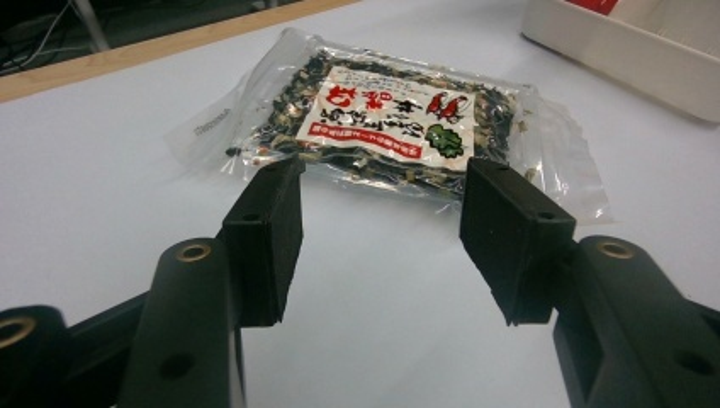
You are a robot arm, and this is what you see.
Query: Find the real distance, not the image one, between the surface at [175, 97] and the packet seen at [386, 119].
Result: roughly 16.8 cm
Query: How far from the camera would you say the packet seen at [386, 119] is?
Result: Roughly 26.5 cm.
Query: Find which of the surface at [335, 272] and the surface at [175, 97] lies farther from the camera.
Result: That's the surface at [175, 97].
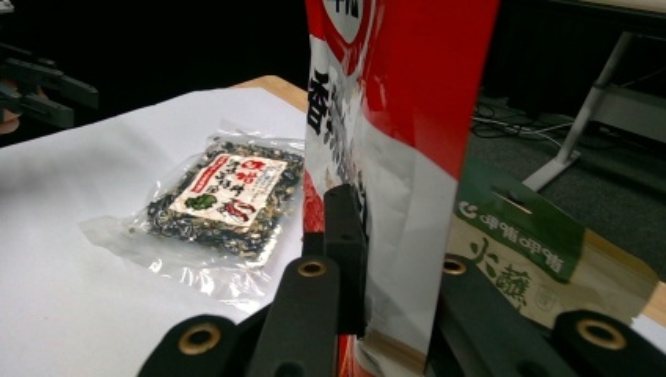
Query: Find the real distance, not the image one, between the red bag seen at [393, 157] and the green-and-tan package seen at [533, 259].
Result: roughly 15.9 cm
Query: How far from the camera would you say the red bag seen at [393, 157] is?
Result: Roughly 5.9 cm.
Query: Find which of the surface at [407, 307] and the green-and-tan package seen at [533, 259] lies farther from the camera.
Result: That's the green-and-tan package seen at [533, 259].
